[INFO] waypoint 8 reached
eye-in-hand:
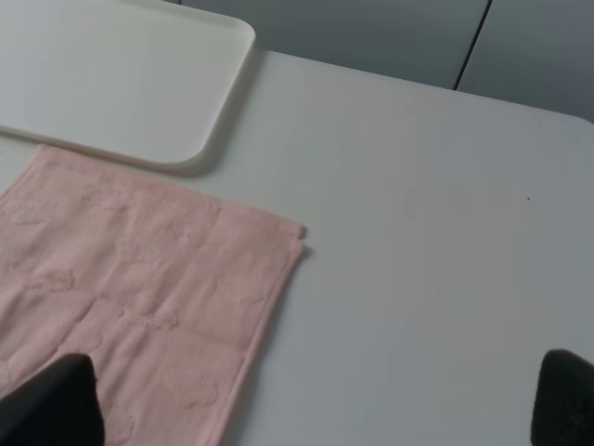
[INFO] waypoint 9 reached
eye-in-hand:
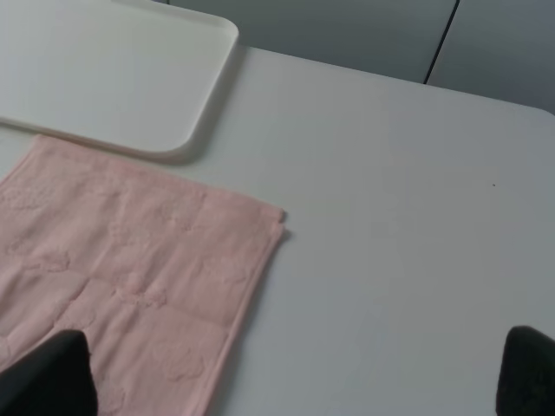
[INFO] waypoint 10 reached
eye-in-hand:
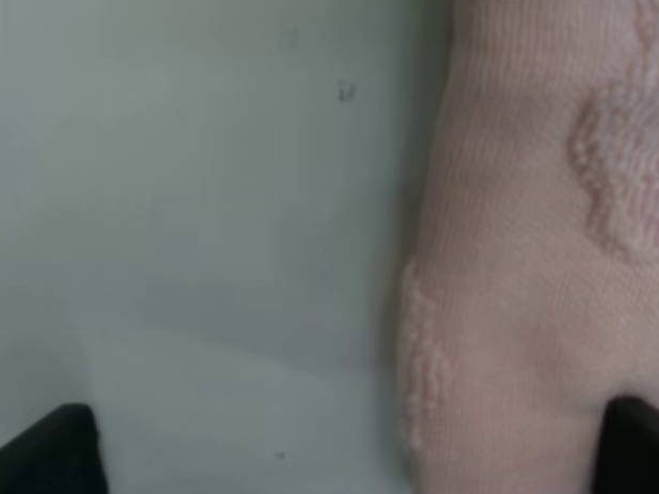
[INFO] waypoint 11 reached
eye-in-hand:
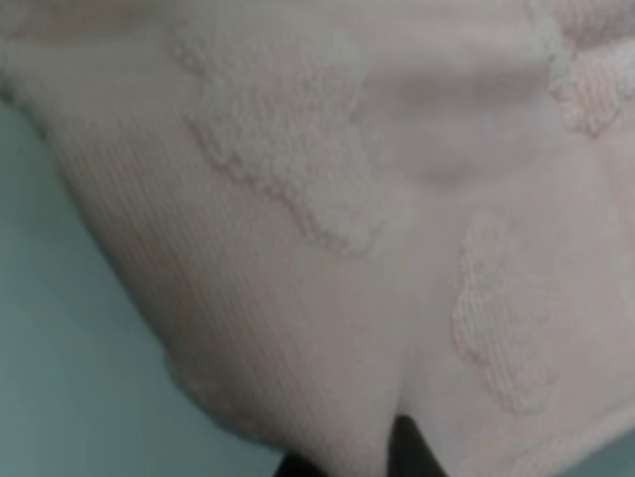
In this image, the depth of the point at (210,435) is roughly 7 inches.
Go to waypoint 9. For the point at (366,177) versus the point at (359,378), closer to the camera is the point at (359,378).
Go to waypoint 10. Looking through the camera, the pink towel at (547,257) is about 4 inches away.
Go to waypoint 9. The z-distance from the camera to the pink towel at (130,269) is 16 inches.
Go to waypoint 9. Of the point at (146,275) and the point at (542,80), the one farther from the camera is the point at (542,80).
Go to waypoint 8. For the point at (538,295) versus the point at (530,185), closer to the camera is the point at (538,295).
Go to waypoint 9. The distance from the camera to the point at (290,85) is 23 inches.
